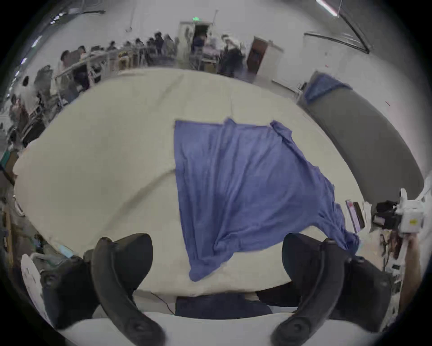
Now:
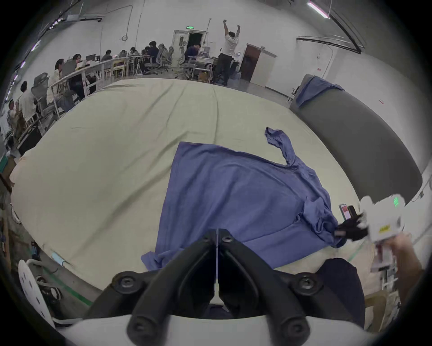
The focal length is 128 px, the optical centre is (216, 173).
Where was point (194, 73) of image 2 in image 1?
[200, 64]
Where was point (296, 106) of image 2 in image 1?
[305, 103]
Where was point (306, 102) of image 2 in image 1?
[315, 99]
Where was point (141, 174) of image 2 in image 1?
[160, 163]
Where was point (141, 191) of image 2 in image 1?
[161, 181]
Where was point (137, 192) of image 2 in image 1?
[157, 181]
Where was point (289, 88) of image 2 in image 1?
[295, 83]
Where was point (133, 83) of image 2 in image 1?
[141, 73]
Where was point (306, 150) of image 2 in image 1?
[315, 146]
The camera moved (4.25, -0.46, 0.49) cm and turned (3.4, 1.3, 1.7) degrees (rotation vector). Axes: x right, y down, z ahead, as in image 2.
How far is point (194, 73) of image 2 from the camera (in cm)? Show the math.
In image 1: (200, 64)
Lens distortion: too large to triangulate
Depth ≈ 293.8 cm
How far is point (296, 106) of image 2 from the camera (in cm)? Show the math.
In image 1: (305, 103)
Lens distortion: too large to triangulate
Depth ≈ 110.1 cm
